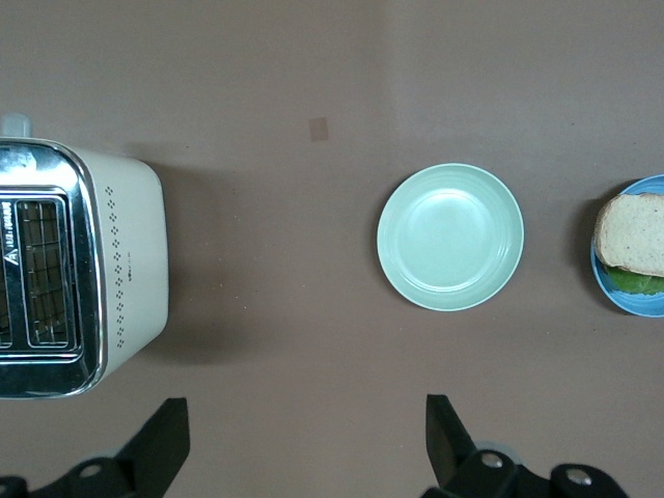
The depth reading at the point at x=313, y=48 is 52.2 cm.
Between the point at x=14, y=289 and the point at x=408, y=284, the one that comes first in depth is the point at x=14, y=289.
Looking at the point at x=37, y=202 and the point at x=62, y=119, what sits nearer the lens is the point at x=37, y=202.
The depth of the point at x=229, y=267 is 55.7 cm.
